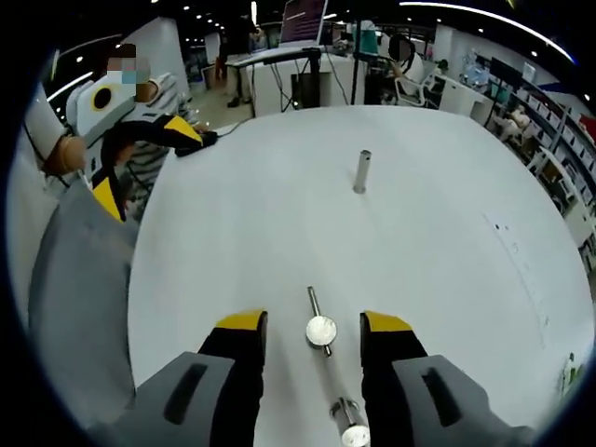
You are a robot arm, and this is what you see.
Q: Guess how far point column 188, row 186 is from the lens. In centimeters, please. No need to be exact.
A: Around 29 centimeters
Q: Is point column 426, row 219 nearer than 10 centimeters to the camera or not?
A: Nope
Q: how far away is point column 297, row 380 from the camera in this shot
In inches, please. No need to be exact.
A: Around 5 inches
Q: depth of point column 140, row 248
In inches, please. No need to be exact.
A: Around 9 inches
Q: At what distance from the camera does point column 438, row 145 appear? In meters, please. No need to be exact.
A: Around 0.36 meters
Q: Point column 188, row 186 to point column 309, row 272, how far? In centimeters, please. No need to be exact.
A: Around 26 centimeters
